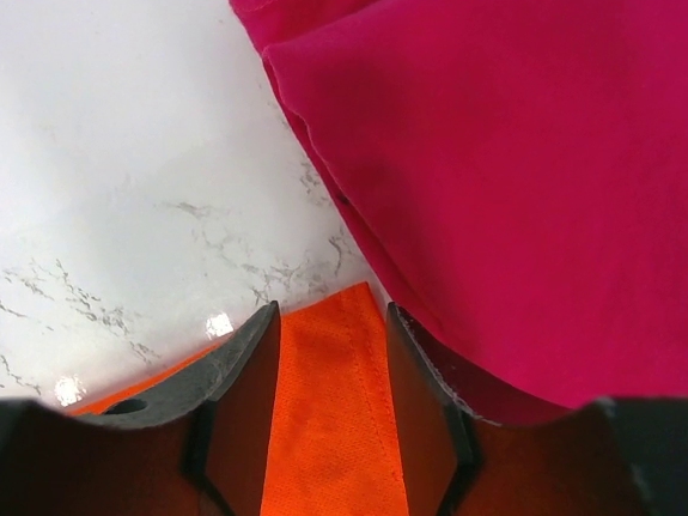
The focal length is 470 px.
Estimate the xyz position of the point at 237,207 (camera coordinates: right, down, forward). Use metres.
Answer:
(-0.041, -0.019, 0.180)

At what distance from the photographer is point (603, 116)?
143 millimetres

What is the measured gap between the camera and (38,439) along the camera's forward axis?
36 millimetres

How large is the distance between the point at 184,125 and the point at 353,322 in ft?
0.33

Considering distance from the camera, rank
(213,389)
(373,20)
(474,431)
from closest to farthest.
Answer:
(474,431), (213,389), (373,20)

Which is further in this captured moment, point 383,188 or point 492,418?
point 383,188

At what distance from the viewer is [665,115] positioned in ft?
0.47

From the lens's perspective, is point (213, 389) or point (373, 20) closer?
point (213, 389)

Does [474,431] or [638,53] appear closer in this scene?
[474,431]

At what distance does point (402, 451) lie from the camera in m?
0.12

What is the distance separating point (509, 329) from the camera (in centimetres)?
15.1

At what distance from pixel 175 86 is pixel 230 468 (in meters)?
0.14

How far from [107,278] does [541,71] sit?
173mm

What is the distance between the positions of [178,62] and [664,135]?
168mm

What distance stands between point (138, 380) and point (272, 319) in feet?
0.30

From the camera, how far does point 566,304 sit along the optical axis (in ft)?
0.50

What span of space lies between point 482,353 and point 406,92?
0.08 metres

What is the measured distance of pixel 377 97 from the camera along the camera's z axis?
0.13m

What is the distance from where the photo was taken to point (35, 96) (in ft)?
0.58

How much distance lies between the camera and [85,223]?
7.22 inches

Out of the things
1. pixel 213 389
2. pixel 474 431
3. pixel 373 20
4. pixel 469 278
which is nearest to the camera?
pixel 474 431

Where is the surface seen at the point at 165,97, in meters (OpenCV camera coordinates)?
(-0.068, -0.061, 0.175)

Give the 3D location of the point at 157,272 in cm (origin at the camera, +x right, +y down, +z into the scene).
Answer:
(-7.4, 0.6, 18.5)
